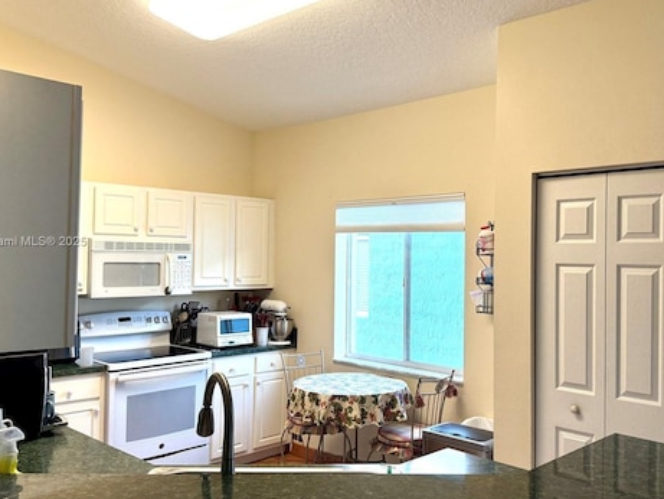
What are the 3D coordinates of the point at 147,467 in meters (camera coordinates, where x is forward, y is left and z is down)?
(2.09, 0.63, 0.74)

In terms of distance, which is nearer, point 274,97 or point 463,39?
point 463,39

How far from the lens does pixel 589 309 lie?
8.75 ft

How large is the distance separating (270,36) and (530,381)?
7.86ft

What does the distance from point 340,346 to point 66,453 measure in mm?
2796

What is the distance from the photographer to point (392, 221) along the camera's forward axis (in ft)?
14.3

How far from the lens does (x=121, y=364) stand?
402 cm

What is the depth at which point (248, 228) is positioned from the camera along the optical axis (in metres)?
5.07

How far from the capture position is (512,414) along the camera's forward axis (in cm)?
289

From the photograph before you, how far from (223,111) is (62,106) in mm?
3577

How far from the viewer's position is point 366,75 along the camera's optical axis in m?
3.85

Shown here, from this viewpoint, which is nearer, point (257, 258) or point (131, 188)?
point (131, 188)

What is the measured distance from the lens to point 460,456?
2.13 meters

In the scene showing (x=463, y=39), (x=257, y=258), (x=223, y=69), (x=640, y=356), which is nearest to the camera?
(x=640, y=356)

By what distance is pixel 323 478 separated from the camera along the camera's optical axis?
113cm

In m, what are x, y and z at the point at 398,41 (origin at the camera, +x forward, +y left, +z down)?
(3.32, -0.37, -1.17)

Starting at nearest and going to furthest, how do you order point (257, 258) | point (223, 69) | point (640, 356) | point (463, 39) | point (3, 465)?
1. point (3, 465)
2. point (640, 356)
3. point (463, 39)
4. point (223, 69)
5. point (257, 258)

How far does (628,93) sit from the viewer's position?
250cm

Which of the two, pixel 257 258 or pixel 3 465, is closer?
pixel 3 465

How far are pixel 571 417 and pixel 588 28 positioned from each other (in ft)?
5.83

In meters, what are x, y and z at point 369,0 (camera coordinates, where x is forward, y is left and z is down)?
(2.94, -0.19, -1.23)

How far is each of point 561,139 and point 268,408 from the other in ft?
10.4

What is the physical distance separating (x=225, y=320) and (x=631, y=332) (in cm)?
299
